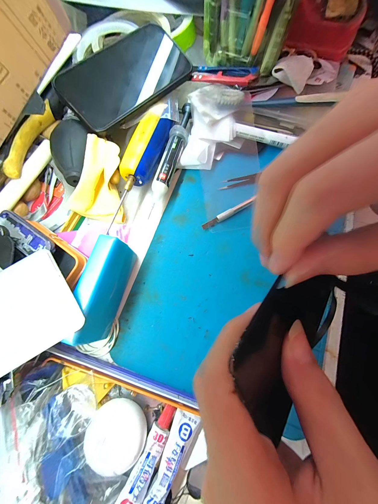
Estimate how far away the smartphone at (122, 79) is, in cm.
21.4
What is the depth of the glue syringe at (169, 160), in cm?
22.4
